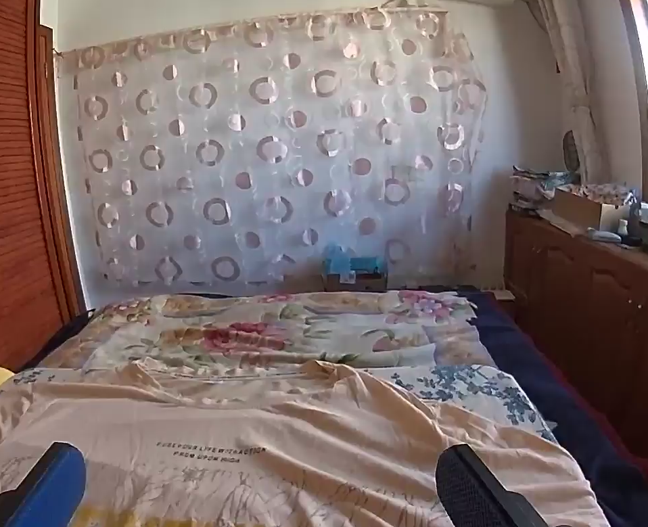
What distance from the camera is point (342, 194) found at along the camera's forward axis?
2.166m

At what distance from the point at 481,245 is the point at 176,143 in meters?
1.701

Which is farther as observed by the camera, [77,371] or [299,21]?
[299,21]

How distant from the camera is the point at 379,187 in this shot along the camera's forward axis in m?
2.158

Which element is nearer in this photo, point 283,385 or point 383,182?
point 283,385

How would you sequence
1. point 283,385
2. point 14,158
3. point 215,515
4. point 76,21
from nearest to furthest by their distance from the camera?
point 215,515 → point 283,385 → point 14,158 → point 76,21

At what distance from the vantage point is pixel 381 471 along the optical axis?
0.991 feet

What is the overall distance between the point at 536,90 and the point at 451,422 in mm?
2300

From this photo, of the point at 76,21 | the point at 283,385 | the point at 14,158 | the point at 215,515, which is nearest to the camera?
the point at 215,515

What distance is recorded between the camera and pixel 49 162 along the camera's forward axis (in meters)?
1.219

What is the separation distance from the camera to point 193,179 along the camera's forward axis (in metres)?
2.113

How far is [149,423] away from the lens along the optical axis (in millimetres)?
375

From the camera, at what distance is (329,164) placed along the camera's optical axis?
2128 mm

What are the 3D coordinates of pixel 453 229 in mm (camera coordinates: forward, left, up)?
(2193, -692, 193)

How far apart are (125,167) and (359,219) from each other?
1.275m

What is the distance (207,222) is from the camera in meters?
2.169

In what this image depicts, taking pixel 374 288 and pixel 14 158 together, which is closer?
pixel 14 158

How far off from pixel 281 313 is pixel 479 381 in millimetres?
1001

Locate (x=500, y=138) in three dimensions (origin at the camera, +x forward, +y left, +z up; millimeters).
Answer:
(2100, -968, 700)

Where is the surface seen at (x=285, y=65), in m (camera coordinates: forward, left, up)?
(1.996, 0.161, 1.014)

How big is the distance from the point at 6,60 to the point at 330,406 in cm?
136.7

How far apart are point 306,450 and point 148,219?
207.5 centimetres

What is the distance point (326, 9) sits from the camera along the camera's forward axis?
6.350 ft
